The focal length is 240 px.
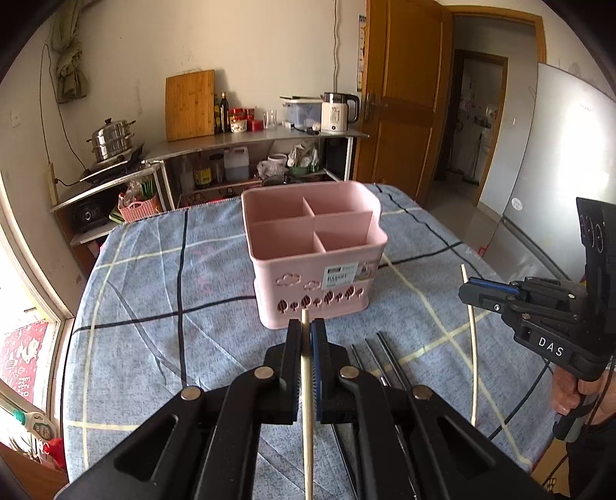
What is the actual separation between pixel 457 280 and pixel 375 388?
367 millimetres

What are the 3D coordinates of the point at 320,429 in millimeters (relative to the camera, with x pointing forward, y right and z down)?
(191, 15, 162)

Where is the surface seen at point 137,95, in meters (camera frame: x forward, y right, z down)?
(0.885, -1.022, -1.032)

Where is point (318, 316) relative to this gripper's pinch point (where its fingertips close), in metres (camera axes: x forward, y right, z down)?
(0.163, 0.017, 0.031)

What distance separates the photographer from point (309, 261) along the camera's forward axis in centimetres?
22.8

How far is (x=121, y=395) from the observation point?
186 millimetres

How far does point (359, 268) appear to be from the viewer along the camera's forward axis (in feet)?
0.841

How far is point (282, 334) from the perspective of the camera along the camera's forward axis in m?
0.276

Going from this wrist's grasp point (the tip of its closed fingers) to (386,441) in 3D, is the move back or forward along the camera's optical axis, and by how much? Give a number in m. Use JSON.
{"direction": "back", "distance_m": 0.084}

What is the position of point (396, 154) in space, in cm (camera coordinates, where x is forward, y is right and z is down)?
(143.7, 63.9, -76.9)

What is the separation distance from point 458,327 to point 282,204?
11.60 inches

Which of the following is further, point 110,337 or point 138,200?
point 138,200

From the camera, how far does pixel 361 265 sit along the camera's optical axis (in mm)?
253

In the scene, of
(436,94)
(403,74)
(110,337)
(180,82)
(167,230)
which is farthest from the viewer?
(436,94)

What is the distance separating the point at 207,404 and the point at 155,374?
8.87 inches

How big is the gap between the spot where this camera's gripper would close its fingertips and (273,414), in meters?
0.068

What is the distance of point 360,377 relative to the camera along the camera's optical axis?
76 mm

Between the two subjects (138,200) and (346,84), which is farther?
(346,84)

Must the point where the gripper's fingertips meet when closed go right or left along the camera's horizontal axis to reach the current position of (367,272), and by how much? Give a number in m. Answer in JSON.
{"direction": "right", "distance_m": 0.072}

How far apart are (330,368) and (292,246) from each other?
190 mm

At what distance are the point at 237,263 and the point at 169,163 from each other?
3.376 ft

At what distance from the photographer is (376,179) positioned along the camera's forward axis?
152.8 cm

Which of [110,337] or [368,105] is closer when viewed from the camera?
[110,337]

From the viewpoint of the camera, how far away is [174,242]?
407mm

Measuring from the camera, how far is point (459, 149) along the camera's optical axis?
2.621m

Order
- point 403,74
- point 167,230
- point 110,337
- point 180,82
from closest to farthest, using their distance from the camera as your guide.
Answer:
point 110,337
point 167,230
point 180,82
point 403,74

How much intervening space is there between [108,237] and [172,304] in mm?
328
